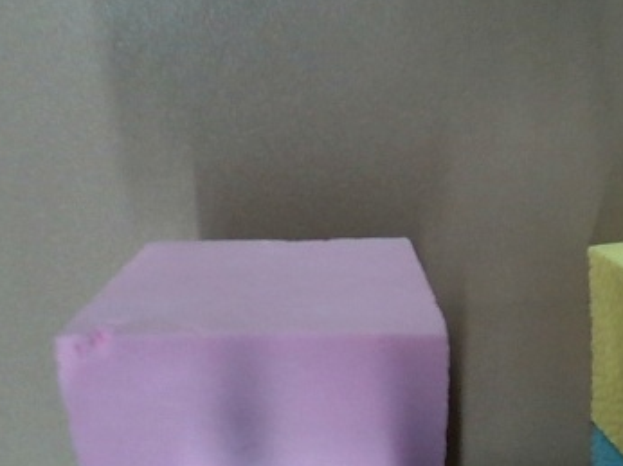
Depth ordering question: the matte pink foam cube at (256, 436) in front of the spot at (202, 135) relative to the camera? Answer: Yes
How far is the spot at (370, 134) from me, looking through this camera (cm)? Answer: 20.1
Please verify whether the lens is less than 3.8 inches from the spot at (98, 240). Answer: No
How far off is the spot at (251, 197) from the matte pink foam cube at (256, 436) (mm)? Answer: 103
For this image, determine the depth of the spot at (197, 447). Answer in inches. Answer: 4.4
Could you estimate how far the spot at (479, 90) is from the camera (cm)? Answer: 19.9
